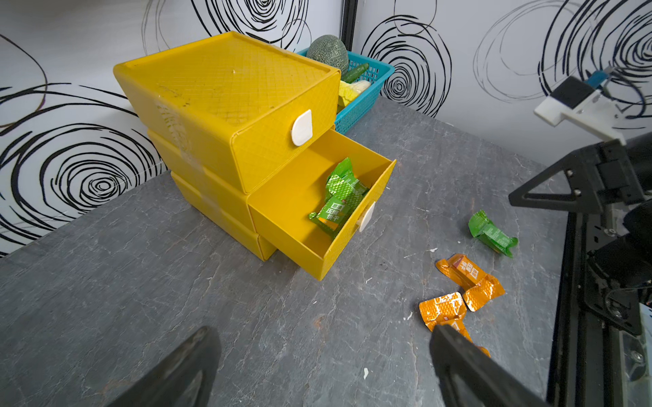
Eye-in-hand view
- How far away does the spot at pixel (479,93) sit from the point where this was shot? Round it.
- roughly 25 inches
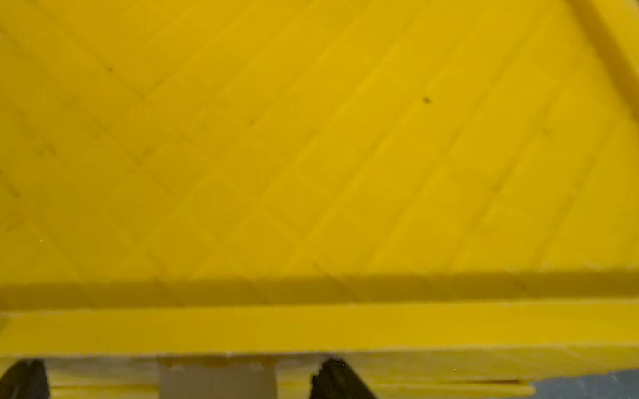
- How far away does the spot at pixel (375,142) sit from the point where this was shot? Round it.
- roughly 4 inches
